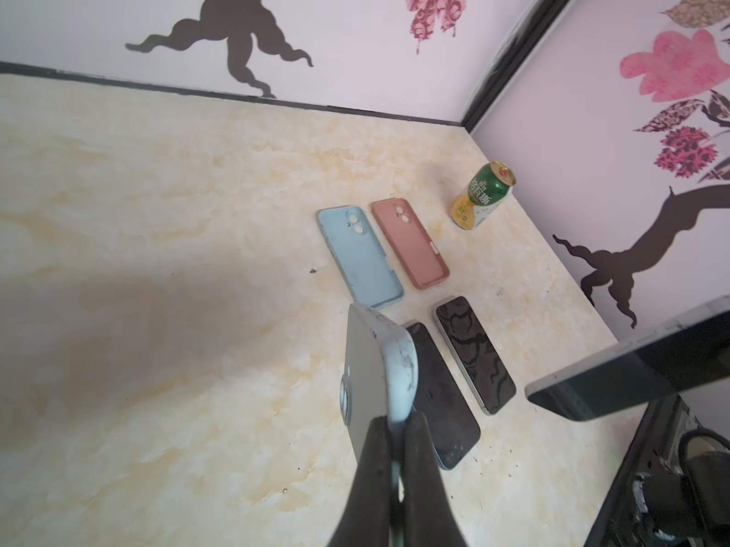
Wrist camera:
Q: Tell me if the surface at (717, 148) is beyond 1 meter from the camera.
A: no
